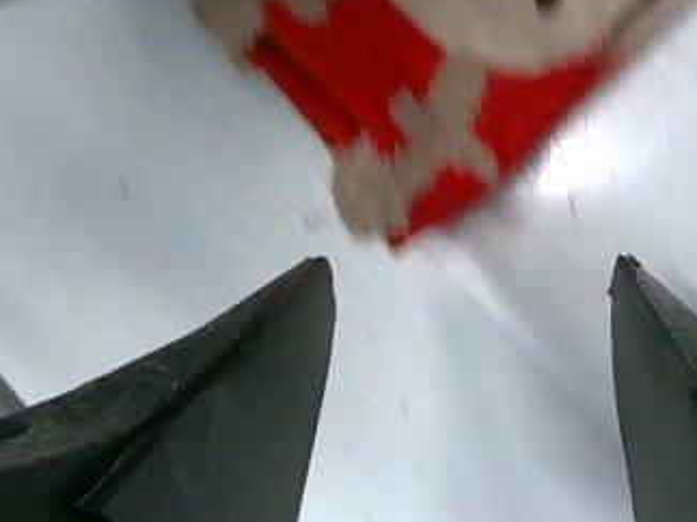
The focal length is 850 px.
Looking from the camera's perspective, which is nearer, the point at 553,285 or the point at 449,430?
the point at 553,285

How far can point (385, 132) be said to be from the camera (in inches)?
6.91

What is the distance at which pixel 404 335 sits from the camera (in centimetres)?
19.4

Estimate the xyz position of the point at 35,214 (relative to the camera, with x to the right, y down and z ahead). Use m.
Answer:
(-0.084, -0.013, 0.248)

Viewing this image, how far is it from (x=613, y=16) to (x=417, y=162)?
1.94 inches

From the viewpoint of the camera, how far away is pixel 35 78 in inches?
9.40

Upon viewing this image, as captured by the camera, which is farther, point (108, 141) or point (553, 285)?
point (108, 141)

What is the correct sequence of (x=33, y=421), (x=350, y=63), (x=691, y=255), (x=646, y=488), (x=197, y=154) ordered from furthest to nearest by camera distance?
(x=197, y=154) → (x=350, y=63) → (x=691, y=255) → (x=646, y=488) → (x=33, y=421)

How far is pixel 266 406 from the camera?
11.4 cm

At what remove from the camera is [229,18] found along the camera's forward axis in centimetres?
18.4

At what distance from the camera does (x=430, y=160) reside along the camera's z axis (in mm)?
173

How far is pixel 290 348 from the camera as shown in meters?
0.126

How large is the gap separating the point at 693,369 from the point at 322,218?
0.119m

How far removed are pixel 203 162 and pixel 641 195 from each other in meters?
0.108

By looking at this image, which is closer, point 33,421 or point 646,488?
point 33,421

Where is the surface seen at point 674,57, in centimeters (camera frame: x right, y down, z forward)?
(6.1, -3.8, 15.1)

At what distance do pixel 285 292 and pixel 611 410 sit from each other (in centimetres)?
8.0

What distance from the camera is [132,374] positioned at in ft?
0.332

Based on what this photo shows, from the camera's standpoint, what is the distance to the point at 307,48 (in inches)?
7.04

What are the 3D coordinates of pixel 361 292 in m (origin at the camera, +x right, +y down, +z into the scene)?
(0.003, 0.007, 0.198)

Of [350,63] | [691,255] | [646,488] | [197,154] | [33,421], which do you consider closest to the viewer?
[33,421]

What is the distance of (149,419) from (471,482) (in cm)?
12.0

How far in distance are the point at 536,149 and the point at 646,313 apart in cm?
6.3
